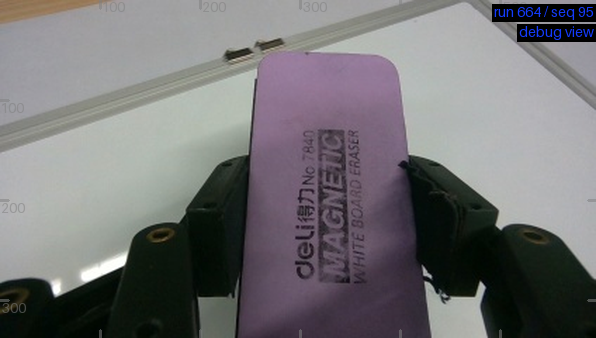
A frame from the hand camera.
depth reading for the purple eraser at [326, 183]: 82 mm.
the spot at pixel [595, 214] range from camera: 181 mm.
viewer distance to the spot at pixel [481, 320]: 148 mm.
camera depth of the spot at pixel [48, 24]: 229 mm.
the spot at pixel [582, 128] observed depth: 213 mm.
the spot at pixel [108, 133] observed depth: 178 mm.
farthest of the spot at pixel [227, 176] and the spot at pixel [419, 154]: The spot at pixel [419, 154].
